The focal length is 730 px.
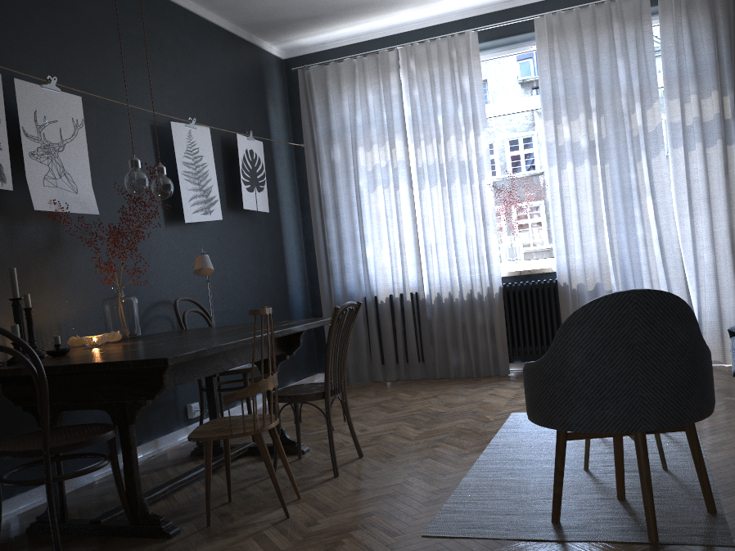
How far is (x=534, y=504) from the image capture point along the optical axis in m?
2.74

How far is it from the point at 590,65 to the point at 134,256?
3.63m

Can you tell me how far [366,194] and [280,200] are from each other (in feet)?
2.45

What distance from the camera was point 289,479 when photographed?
136 inches

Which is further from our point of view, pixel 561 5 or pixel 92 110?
pixel 561 5

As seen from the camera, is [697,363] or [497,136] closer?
[697,363]

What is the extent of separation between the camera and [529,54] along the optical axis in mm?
6086

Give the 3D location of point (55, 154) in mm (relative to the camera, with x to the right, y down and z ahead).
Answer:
(-1602, -620, 3750)

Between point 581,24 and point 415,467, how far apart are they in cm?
379

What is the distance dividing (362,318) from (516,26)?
2.71 meters

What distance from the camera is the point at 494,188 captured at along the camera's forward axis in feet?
20.4

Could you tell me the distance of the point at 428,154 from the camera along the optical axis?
598cm

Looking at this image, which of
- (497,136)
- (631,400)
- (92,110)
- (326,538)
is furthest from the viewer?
(497,136)

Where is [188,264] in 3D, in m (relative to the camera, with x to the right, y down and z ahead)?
(-1.21, -0.08, 4.92)

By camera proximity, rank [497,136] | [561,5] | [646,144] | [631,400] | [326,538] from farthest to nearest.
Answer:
[497,136] → [561,5] → [646,144] → [326,538] → [631,400]

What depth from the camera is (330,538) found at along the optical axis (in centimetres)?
262

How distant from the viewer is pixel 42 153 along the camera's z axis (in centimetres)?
367

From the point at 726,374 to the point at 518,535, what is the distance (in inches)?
124

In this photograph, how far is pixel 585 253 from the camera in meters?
5.58

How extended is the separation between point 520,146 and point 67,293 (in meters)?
3.86

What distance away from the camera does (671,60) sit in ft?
17.6

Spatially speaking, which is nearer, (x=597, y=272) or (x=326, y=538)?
(x=326, y=538)

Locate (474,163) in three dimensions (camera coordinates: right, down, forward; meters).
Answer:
(0.86, -0.90, 5.90)
